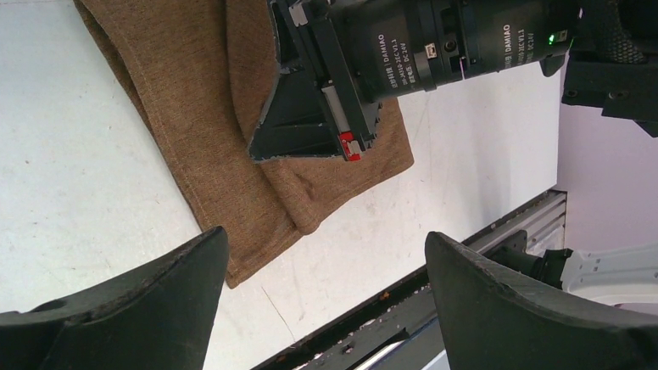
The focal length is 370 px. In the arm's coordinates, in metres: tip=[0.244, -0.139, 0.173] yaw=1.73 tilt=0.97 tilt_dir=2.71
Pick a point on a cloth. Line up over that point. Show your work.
Cloth: at (185, 40)
Spot straight below the gripper: (191, 197)
Offset right in the image ~ 0.000 m
Offset up in the image ~ 0.114 m
Image right, in the arm's axes = (cos(yaw), sin(yaw)) = (cos(1.73), sin(1.73)) = (-0.159, 0.987)
Image up, in the arm's axes = (-sin(yaw), cos(yaw)) = (-0.987, -0.159)
Move = offset right * image right + offset up * image up = 0.000 * (-0.159, 0.987) + 0.114 * (-0.987, -0.159) = (-0.113, -0.018) m
Goal = tip + move = (0.244, -0.139) + (-0.113, -0.018) = (0.131, -0.157) m
Distance to move = sqrt((-0.113)**2 + (-0.018)**2) = 0.114 m
Lined up to begin with (within 0.02 m)? 0.114 >= 0.02, so no
